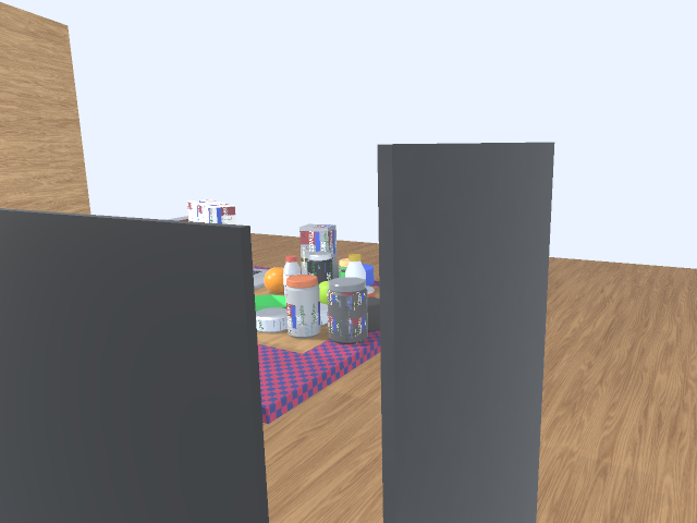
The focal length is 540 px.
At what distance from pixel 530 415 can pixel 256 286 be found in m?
0.815

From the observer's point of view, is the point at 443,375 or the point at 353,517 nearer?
the point at 443,375

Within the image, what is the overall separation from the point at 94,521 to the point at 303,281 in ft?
2.174

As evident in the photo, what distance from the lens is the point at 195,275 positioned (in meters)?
0.813

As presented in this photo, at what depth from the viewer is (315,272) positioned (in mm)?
1473

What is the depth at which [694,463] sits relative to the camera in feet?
6.222

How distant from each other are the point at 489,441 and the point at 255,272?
0.933 metres

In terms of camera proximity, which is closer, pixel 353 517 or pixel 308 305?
pixel 308 305

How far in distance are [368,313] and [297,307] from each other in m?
0.153

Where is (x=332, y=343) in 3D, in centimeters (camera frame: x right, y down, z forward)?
(-3.2, 16.9, 111.4)

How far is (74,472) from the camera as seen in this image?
113.6 centimetres

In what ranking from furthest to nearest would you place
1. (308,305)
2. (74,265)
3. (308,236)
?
(308,236) → (308,305) → (74,265)

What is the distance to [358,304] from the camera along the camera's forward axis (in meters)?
1.091

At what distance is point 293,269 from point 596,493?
1233 millimetres

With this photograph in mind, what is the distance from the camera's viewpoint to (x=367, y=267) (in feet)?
5.311

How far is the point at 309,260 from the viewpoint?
1.481 m

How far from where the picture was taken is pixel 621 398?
2.396 m

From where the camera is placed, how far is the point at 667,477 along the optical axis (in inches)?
71.68

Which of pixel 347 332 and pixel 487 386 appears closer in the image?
pixel 487 386

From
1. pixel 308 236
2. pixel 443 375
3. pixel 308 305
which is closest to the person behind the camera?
pixel 443 375

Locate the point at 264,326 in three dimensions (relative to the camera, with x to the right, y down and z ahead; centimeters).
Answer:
(-18.4, 14.2, 118.4)

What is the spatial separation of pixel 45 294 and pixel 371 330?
662 mm

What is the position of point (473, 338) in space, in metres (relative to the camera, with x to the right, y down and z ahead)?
(0.214, 0.132, 0.930)
